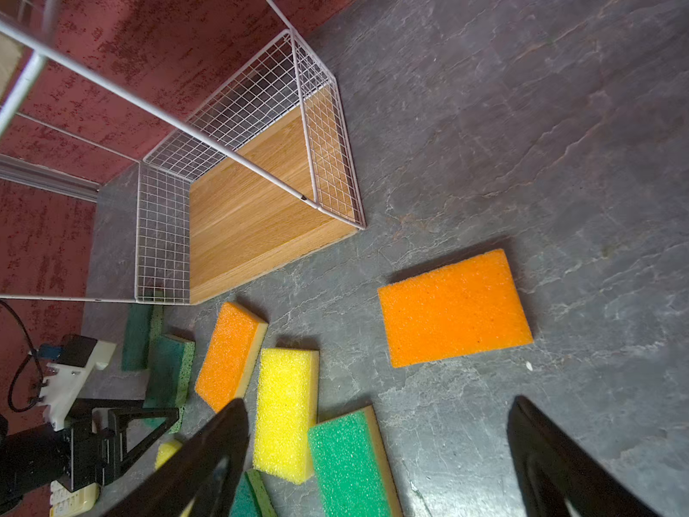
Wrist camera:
### If paint floods the photo upward from the bottom, does the green sponge @ [357, 487] stay clear of it longer than the yellow sponge @ [288, 381]?
No.

### Is it accurate to tell a viewer of this photo that the orange-topped sponge @ [454, 313] sits on the right side of the yellow sponge @ [288, 381]?
Yes.

### Which direction in the camera image, right or left, would you advise sending the gripper so it ends up nearer the yellow sponge @ [288, 381]?
Left.

